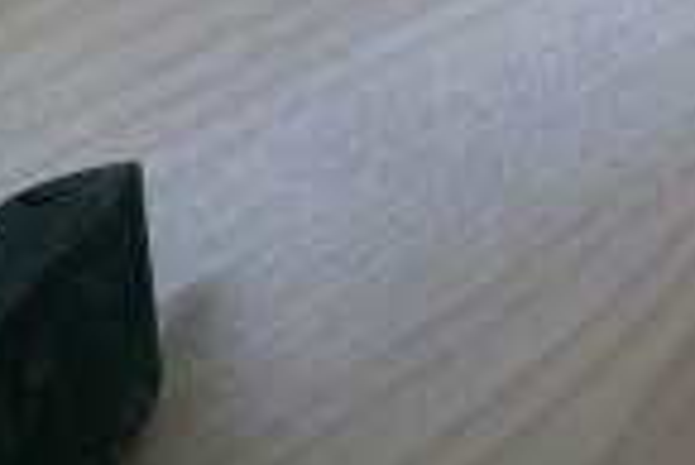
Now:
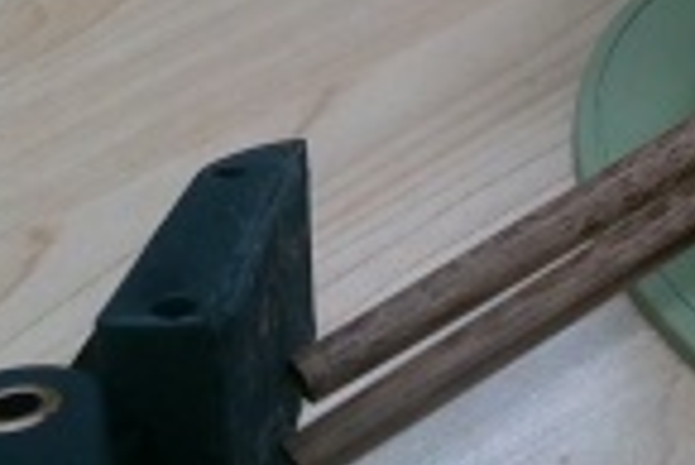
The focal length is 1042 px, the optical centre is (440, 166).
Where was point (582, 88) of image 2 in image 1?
out of view
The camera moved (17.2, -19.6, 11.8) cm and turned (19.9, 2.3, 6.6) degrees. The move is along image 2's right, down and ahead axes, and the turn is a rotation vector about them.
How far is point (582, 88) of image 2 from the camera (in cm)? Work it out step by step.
Same point in image 1: out of view, so can't triangulate
Depth ≈ 21.7 cm
